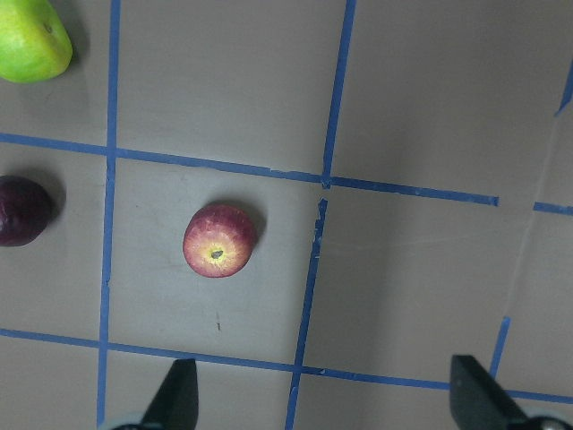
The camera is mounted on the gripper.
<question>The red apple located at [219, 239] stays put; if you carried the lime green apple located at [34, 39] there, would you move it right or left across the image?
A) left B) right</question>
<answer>B) right</answer>
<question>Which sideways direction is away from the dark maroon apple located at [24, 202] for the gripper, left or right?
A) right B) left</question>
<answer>A) right</answer>
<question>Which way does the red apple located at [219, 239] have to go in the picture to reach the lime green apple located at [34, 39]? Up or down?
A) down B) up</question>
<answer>B) up</answer>
